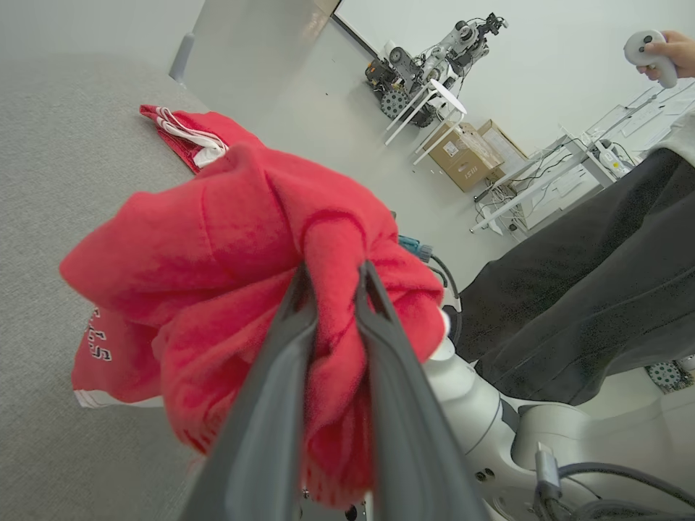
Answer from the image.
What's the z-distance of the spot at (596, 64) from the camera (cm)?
Roughly 293.7 centimeters.
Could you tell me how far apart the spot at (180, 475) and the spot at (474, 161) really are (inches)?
That's roughly 112.2 inches.
